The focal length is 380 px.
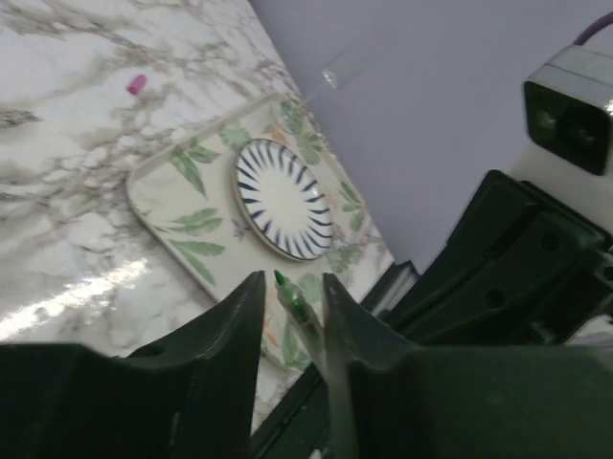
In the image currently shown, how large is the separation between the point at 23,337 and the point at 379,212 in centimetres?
70.9

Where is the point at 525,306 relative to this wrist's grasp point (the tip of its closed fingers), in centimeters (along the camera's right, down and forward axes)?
(10.1, 1.3, 1.4)

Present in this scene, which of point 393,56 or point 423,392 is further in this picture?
point 393,56

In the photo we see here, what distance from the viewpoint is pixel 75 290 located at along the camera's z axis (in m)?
0.317

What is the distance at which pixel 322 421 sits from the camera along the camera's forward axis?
18.54 inches

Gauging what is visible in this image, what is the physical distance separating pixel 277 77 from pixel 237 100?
0.599 ft

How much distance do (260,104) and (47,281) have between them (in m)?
0.451

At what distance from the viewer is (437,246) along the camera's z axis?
827mm

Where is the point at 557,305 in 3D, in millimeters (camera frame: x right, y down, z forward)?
(112, 32, 167)

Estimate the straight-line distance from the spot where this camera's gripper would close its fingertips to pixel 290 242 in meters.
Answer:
0.394

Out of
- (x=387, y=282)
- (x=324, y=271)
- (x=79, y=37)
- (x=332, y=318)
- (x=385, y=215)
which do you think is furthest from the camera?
(x=385, y=215)

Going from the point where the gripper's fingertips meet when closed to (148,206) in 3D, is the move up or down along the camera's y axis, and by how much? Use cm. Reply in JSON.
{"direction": "up", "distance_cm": 4.9}

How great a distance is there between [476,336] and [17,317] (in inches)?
12.42

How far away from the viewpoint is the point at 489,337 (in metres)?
0.174

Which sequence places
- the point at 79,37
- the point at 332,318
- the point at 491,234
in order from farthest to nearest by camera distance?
the point at 79,37, the point at 491,234, the point at 332,318

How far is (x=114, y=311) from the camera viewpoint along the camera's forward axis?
1.098ft

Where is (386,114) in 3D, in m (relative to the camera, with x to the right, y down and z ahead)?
(0.165, -0.257, 0.800)

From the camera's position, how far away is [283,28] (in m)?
0.854

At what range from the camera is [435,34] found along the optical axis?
71.8cm

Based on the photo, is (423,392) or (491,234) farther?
(491,234)

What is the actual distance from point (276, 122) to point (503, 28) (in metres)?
0.441

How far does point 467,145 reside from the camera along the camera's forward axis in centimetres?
74.3

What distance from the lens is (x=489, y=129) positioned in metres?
0.719

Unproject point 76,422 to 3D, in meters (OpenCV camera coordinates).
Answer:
(-0.022, 0.018, 0.035)

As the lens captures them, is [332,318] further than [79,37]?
No

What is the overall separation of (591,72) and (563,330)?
0.349ft

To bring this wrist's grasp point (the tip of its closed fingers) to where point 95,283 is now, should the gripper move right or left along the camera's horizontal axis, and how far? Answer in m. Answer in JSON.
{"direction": "left", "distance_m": 0.184}
